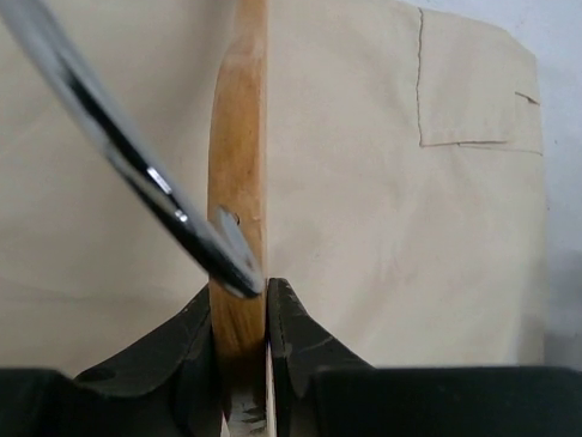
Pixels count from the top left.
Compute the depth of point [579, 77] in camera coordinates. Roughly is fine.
Relative to the camera, point [579, 77] sits at a depth of 34cm.
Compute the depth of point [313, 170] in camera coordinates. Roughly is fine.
Relative to the camera, point [313, 170] sits at a depth of 26cm.
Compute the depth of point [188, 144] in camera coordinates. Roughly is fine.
Relative to the camera, point [188, 144] sits at a depth of 24cm.
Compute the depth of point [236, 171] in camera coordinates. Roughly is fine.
Relative to the camera, point [236, 171] sits at a depth of 11cm.
